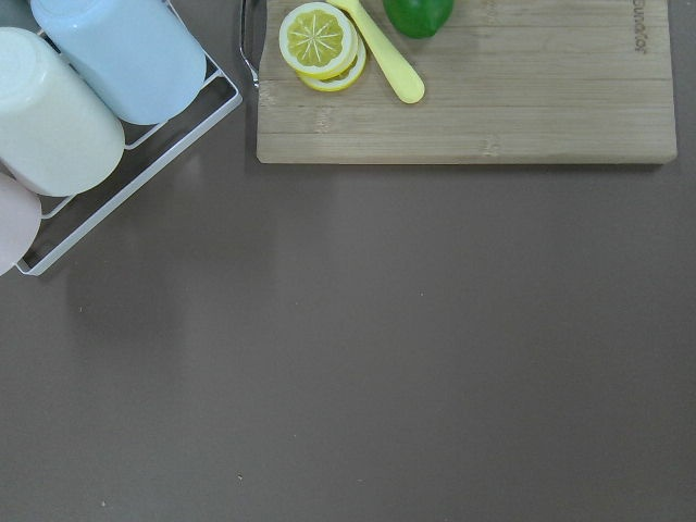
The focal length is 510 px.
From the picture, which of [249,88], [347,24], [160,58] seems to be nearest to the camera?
[160,58]

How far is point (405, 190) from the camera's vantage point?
1.349 ft

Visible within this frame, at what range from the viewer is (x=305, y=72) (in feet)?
1.29

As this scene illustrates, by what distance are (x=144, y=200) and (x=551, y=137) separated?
0.33 metres

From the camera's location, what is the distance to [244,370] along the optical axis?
0.40 m

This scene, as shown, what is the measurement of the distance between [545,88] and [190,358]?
1.161ft

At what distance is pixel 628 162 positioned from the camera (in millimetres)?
400

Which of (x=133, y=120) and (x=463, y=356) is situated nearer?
(x=133, y=120)

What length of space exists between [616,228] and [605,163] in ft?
0.18

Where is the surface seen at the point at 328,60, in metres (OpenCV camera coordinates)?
(-0.015, -0.158, 0.393)

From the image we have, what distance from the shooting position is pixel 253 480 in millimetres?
392

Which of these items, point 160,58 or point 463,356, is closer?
point 160,58

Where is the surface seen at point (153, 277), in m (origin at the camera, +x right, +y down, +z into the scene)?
(-0.158, 0.011, 0.411)

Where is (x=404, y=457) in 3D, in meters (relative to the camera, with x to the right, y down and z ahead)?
(0.043, 0.149, 0.390)

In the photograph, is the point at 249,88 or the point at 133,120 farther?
the point at 249,88

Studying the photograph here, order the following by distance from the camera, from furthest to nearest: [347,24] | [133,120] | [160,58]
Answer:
1. [347,24]
2. [133,120]
3. [160,58]

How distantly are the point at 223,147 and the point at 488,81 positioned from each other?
222mm

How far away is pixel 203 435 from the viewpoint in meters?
0.40

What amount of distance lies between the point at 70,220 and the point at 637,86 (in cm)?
47.0

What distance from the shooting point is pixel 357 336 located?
0.40 m

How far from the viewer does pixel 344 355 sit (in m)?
0.40

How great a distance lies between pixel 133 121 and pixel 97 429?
241mm

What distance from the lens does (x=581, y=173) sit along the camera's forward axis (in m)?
0.41
